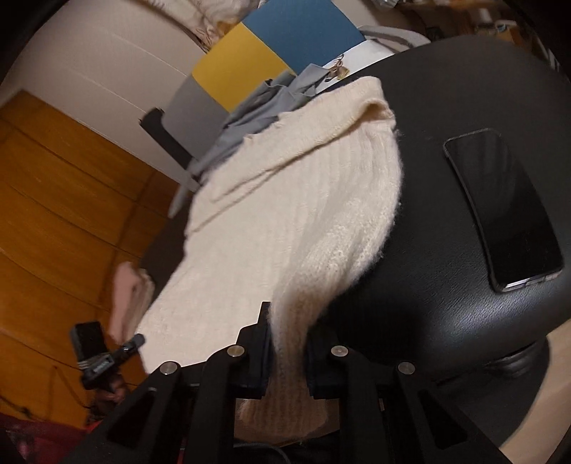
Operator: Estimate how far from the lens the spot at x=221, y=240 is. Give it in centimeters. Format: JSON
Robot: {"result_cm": 35.0}
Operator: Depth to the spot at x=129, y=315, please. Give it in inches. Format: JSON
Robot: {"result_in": 22.8}
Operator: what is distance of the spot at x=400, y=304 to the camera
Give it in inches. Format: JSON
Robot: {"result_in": 6.0}
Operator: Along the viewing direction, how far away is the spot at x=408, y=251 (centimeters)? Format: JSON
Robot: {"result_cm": 16.6}
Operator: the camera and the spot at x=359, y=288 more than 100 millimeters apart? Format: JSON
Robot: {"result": true}
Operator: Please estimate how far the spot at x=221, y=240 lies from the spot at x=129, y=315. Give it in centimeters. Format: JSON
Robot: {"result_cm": 53.3}
